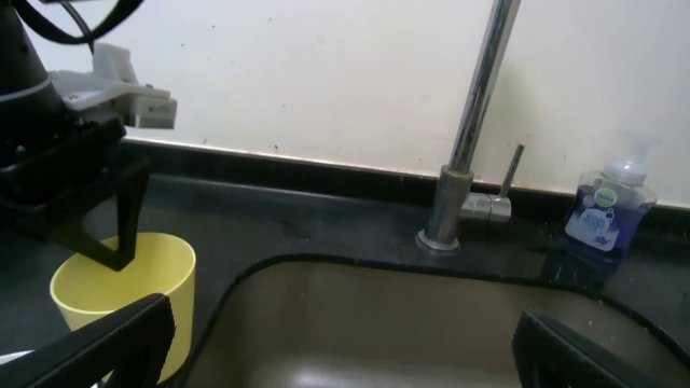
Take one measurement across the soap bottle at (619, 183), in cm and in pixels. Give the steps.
Actual span: about 15.1 cm
Opposite edges: (592, 257), (636, 140)
Span in pixels = sqrt((636 - 592)^2 + (257 - 140)^2) = 125 px
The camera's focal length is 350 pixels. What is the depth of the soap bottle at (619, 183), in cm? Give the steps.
Depth = focal length * actual span / span in pixels = 350 * 15.1 / 125 = 42.3 cm
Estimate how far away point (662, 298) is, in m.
0.391
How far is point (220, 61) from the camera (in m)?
0.454
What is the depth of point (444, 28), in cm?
43.0
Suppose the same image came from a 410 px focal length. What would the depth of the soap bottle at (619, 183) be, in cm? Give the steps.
Depth = focal length * actual span / span in pixels = 410 * 15.1 / 125 = 49.5 cm
